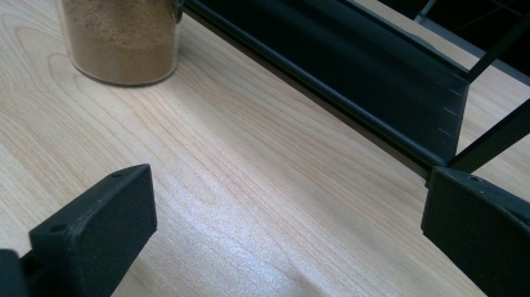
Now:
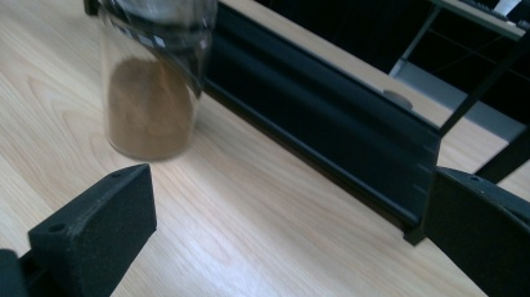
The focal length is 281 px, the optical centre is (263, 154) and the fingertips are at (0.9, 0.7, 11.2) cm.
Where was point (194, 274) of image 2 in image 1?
[170, 214]
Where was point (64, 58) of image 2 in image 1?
out of view
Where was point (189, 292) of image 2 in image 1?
[162, 238]
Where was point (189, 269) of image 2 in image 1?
[164, 208]
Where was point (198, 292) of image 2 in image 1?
[174, 235]
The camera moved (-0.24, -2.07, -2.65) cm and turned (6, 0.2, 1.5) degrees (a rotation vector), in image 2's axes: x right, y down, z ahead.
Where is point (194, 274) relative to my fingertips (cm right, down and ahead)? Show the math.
Match in image 1: (170, 214)
Lens distortion: small
Without the rotation = (170, 214) rotated by (-6, -0.2, -1.5) degrees = (168, 248)
Shift in x = 168 - 194 = -26 px
Pixels from centre = 168 - 263 = -95 px
Depth = (focal length * move right - pixels from centre * move ahead) / shift = (281 * (-0.24) - (-95) * (-2.65)) / (-26) = (-67.44 - 251.75) / (-26) = -319.19 / (-26) = 12.3 cm
Right of the camera = (x - centre x) * depth / focal length = (194 - 263) * 12.3 / 281 = -3.0 cm
Down from the camera = (y - centre y) * depth / focal length = (274 - 154) * 12.3 / 281 = 5.3 cm
From the fingertips = (right, down, depth) - fingertips = (-3.0, 5.3, 12.3) - (0.9, 0.7, 11.2) = (-3.9, 4.6, 1.1) cm
Would closing now pinch that exact spot? no
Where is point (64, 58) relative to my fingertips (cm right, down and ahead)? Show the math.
Match in image 1: out of view, so can't triangulate
Depth by eye ≈ 22.4 cm
Right of the camera = (x - centre x) * depth / focal length = (64 - 263) * 22.4 / 281 = -15.9 cm
Down from the camera = (y - centre y) * depth / focal length = (58 - 154) * 22.4 / 281 = -7.7 cm
From the fingertips = (right, down, depth) - fingertips = (-15.9, -7.7, 22.4) - (0.9, 0.7, 11.2) = (-16.8, -8.4, 11.2) cm
Would closing now pinch that exact spot? no
